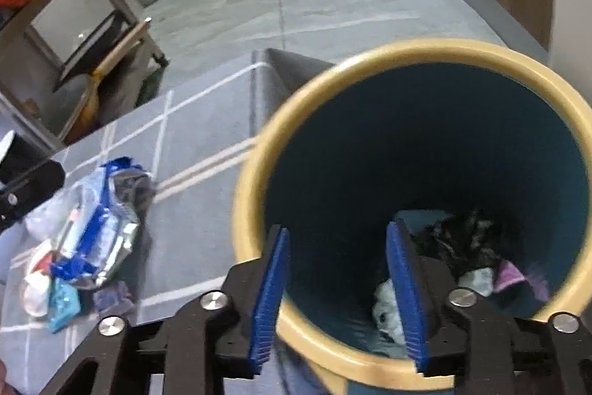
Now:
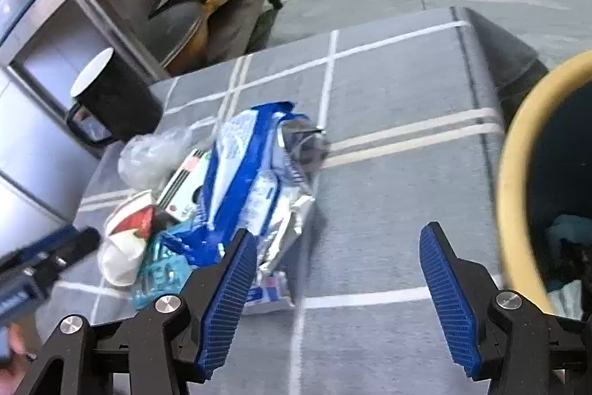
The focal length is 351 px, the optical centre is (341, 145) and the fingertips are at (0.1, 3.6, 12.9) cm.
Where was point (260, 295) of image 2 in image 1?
[110, 301]
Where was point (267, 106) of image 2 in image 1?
[111, 163]
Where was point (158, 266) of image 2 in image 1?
[58, 295]
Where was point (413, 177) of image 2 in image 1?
[205, 199]
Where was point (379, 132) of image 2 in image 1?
[188, 168]
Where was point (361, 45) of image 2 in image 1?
[186, 99]
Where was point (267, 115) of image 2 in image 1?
[110, 169]
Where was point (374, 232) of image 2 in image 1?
[180, 244]
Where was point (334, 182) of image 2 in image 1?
[158, 212]
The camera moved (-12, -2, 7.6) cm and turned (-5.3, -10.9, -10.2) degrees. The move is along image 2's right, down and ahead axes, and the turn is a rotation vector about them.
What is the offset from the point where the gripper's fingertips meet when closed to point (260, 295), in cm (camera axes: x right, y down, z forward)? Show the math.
Match in image 1: (110, 301)
Lens distortion: too large to triangulate
Depth: about 21.6 cm
Right of the camera: about -5.4 cm
Down from the camera: about 10.1 cm
Offset = (right, down, depth) - fingertips = (-5.4, 10.1, 21.6) - (0.1, 3.6, 12.9) = (-5.5, 6.5, 8.7) cm
Between the fingers? no
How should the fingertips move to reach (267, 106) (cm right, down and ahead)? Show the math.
Match in image 1: (111, 163)
Lens distortion: too large to triangulate
Depth: about 28.2 cm
Right of the camera = (x - centre x) * depth / focal length = (267 - 341) * 28.2 / 351 = -5.9 cm
Down from the camera = (y - centre y) * depth / focal length = (106 - 145) * 28.2 / 351 = -3.1 cm
Offset = (right, down, depth) - fingertips = (-5.9, -3.1, 28.2) - (0.1, 3.6, 12.9) = (-6.0, -6.7, 15.3) cm
Between the fingers? no
